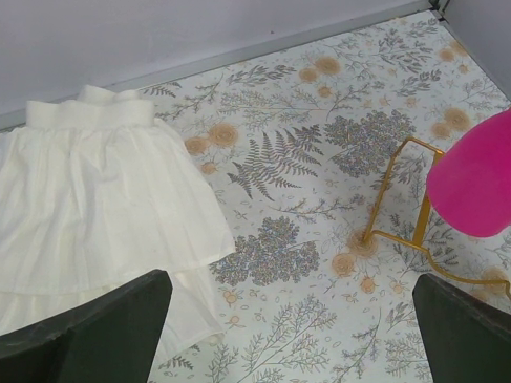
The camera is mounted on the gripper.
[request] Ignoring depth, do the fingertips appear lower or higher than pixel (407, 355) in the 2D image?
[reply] higher
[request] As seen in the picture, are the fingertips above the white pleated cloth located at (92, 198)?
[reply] no
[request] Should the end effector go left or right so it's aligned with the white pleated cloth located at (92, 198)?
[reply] left
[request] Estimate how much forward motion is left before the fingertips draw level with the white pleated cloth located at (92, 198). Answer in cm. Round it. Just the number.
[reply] 22
